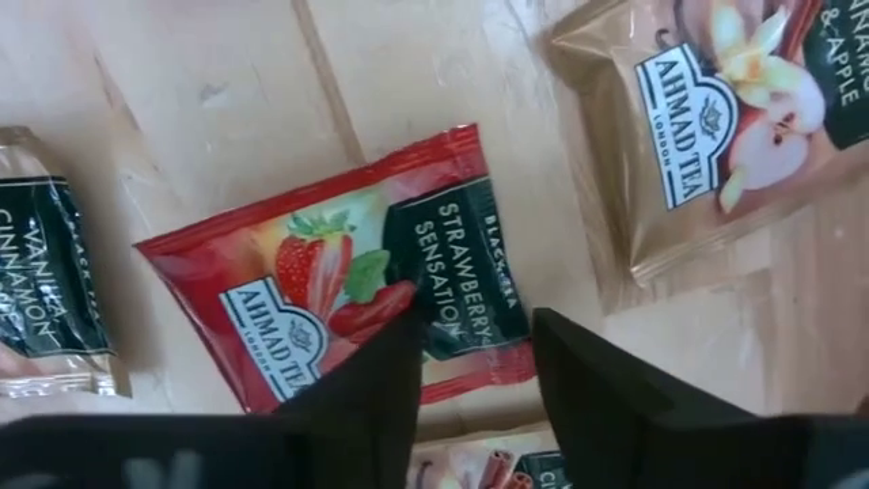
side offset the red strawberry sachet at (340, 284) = Left: 0.031 meters
